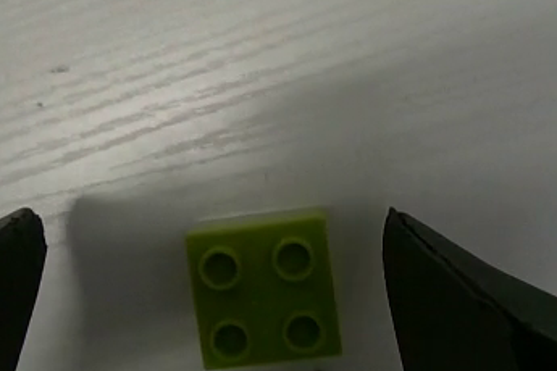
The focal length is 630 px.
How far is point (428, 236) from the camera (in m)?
0.127
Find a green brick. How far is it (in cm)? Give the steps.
Pixel: (259, 271)
Endpoints: (254, 218), (272, 362)
Size in the image = sqrt((272 - 254)^2 + (362 - 218)^2) = 145 px
True size ≈ 3.2 cm
Distance = focal length * true size / size in the image = 630 * 3.2 / 145 = 13.9 cm
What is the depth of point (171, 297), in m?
0.161
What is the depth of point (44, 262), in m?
0.151
